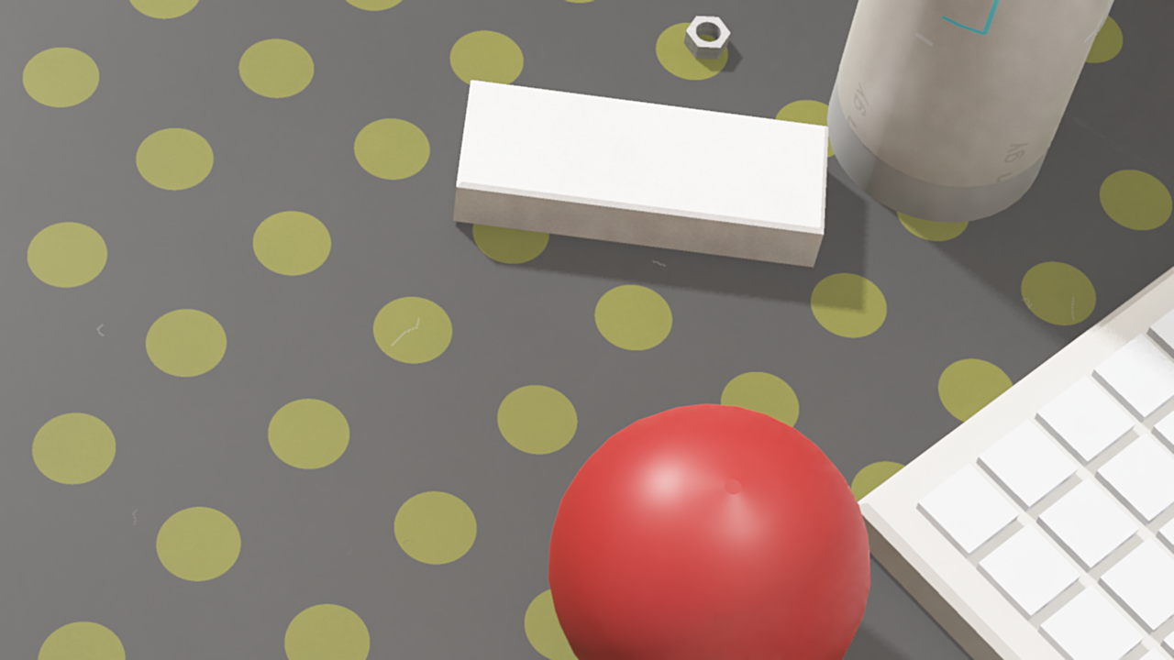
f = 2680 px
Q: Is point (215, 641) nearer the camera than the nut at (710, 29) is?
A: yes
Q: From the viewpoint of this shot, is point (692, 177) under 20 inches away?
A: no
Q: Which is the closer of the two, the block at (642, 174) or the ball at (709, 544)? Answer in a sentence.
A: The ball is closer to the camera.
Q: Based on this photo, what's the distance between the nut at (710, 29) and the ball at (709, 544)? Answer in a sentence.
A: They're about 7.5 inches apart.
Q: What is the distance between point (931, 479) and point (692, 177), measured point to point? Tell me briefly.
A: Somewhere around 3.7 inches.
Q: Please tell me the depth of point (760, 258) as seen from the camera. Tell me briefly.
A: Depth: 25.1 inches.
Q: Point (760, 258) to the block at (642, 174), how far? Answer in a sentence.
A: I'd say 1.4 inches.
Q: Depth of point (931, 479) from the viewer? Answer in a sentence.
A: Point (931, 479) sits about 23.4 inches away.
